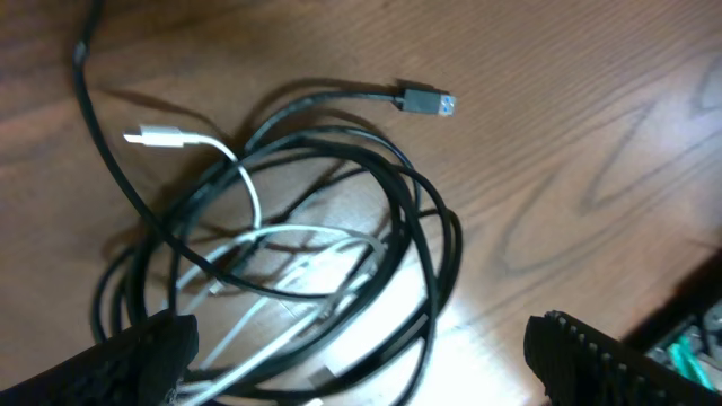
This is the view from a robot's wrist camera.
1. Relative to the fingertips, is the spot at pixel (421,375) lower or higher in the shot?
lower
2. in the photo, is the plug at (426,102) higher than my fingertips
yes
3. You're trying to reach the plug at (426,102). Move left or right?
right
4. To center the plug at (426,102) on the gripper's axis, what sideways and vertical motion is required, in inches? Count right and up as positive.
[1.6, 1.1]
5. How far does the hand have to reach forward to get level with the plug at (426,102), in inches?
6.5
